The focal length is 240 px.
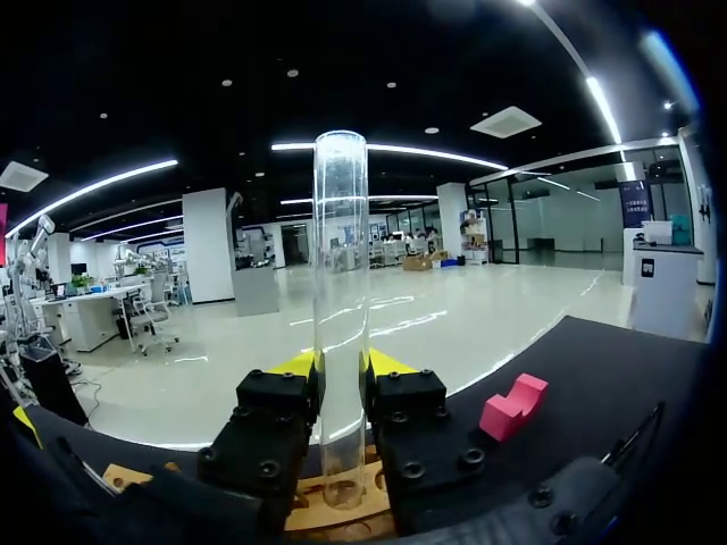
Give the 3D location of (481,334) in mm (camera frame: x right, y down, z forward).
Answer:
(1343, 712, 2101)

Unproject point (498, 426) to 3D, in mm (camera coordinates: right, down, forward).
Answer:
(149, 162, 163)

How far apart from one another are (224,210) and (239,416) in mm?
5157

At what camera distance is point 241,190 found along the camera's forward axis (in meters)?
5.11

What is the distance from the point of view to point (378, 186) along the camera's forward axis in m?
5.59

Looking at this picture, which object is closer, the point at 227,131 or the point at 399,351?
the point at 399,351

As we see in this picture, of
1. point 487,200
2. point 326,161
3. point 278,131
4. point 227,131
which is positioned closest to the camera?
point 326,161

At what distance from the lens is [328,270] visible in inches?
3.79

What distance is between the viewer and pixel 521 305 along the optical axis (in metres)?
2.53

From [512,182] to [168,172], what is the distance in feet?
25.60

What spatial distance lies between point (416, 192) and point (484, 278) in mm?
2789

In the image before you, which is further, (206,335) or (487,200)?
(487,200)

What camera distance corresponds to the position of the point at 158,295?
220.5 centimetres

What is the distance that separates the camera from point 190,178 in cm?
401.0

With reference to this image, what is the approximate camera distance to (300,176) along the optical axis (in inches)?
211.96

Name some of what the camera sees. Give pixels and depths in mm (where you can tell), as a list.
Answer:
- wooden rack (339,514)
- test tube (342,319): 96 mm

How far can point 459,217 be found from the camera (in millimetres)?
6052

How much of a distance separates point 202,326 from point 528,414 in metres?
3.61
